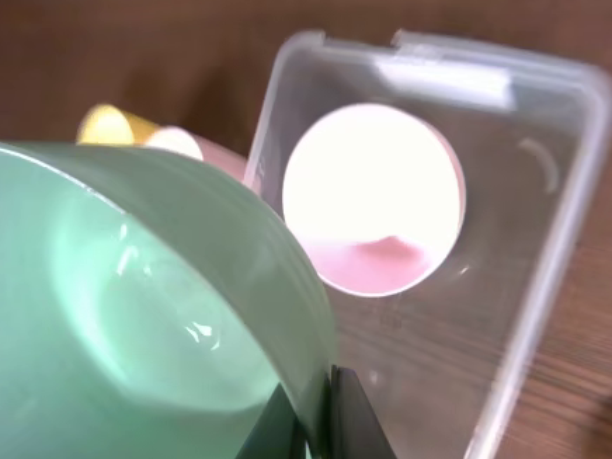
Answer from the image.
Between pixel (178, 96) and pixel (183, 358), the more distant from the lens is pixel (178, 96).
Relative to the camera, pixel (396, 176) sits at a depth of 10.8 inches.
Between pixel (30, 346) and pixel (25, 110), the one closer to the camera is pixel (30, 346).
